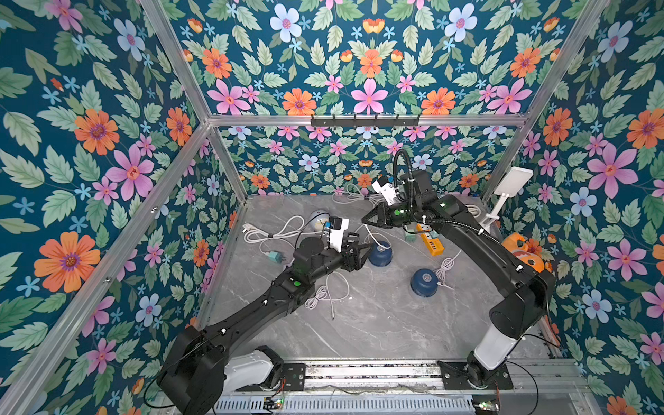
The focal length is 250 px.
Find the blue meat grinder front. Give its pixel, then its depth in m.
(423, 281), 0.829 m
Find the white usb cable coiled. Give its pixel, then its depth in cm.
(447, 264), 96.6 cm
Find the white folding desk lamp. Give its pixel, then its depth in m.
(507, 186), 0.868 m
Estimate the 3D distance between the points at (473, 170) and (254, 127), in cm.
96.0
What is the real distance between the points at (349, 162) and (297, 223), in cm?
35.5
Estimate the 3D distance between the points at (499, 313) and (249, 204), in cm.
110.0
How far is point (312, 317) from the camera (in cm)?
87.0
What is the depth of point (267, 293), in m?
0.548
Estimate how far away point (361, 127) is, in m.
0.994
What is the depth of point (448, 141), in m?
1.042
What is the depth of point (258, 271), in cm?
98.1
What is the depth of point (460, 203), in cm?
56.4
